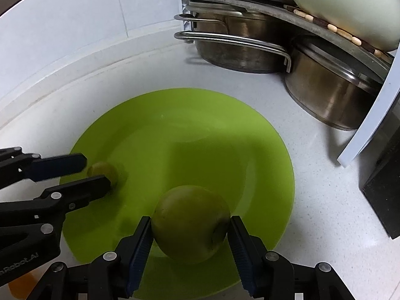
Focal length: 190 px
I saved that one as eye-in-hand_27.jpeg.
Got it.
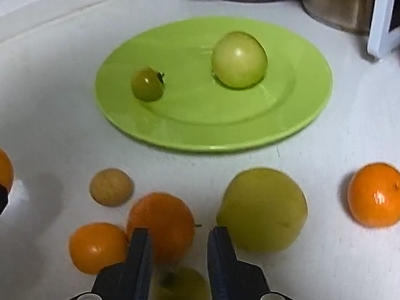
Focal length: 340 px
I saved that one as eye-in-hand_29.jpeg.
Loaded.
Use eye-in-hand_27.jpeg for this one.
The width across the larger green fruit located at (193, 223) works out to 1.7 in.
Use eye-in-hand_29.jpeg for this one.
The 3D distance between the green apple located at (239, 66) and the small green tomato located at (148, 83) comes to 3.1 in.
